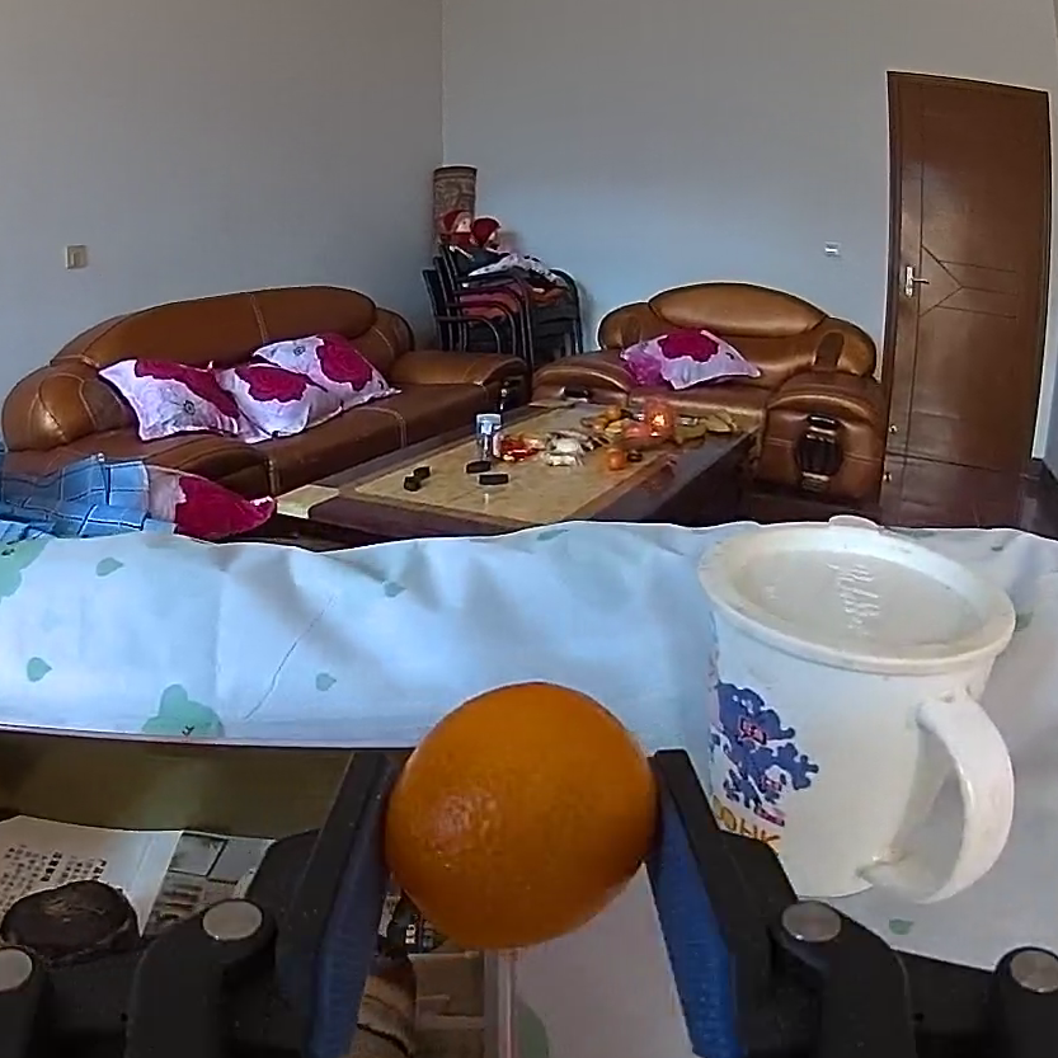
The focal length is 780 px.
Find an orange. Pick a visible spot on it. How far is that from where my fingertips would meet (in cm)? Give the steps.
Where the fingertips would meet: at (519, 785), depth ~ 12.9 cm
Orange: at (521, 809), depth ~ 9.6 cm
Forward = object depth - fingertip depth = 9.6 - 12.9 = -3.3 cm
Right of the fingertips ~ 0.0 cm
Down from the fingertips ~ -0.6 cm
Straight-line distance = sqrt(forward**2 + right**2 + down**2) = sqrt((-3.3)**2 + 0.0**2 + (-0.6)**2) = 3.4 cm
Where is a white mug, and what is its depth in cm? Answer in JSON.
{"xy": [860, 644], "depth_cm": 18.5}
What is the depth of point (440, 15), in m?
4.00
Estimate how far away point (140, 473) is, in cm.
148.6
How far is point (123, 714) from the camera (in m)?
0.30
